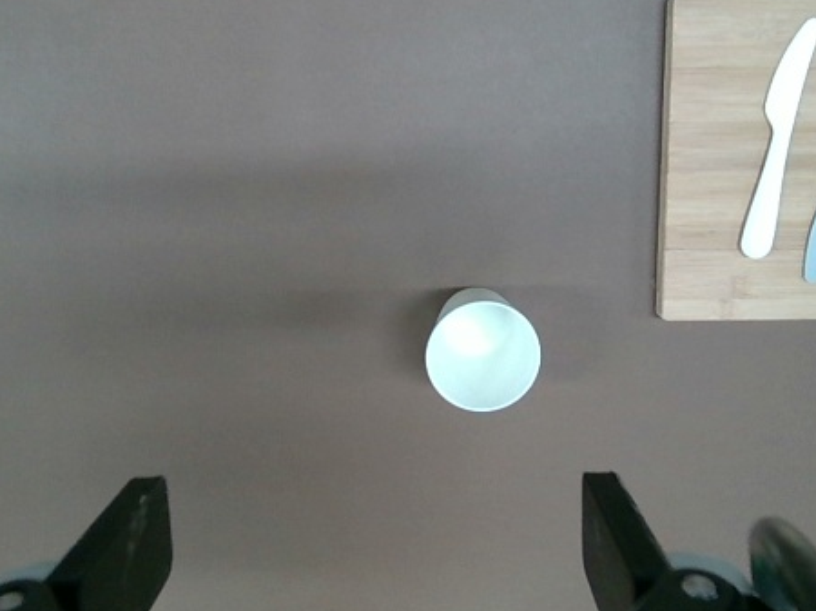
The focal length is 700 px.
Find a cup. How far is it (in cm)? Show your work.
Position in the image: (483, 352)
Endpoints: (443, 396), (517, 312)
Apparent span = √((517 − 443)² + (396 − 312)²) = 112 px
Actual span ≈ 7.9 cm
Depth = focal length × actual span / apparent span = 700 × 7.9 / 112 = 49.4 cm
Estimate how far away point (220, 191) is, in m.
0.54
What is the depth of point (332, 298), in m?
0.55
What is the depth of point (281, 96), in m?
0.52
